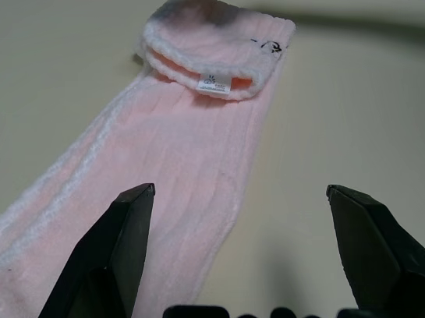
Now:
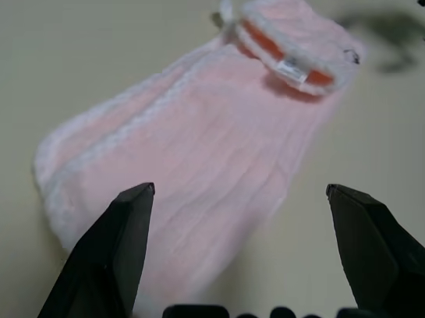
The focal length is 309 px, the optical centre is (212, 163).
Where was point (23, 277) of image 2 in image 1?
out of view
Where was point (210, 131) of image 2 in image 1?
[144, 169]
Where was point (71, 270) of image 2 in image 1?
on the gripper
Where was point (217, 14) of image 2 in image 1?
[136, 54]
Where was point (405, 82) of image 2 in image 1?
[341, 42]
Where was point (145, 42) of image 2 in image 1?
[67, 108]
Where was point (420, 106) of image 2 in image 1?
[363, 59]
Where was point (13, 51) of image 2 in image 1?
out of view
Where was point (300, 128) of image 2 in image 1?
[240, 129]
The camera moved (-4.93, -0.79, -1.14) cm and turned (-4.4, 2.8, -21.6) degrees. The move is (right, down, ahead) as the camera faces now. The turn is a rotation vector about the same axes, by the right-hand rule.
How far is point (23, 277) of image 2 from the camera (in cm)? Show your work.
Same point in image 1: out of view, so can't triangulate
Depth by eye ≈ 14.5 cm
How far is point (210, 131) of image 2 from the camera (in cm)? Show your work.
Same point in image 1: (144, 169)
Lens distortion: small
Without the rotation = (144, 169) rotated by (4.4, -2.8, 21.6) degrees = (135, 117)
Parallax in x = 135 − 210 = -75 px
Pixels from centre = 135 − 212 = -77 px
Depth = (focal length × move right − pixels from centre × move ahead) / parallax = (309 × (-4.93) − (-77) × (-1.14)) / (-75) = (-1523.37 − 87.78) / (-75) = -1611.15 / (-75) = 21.5 cm
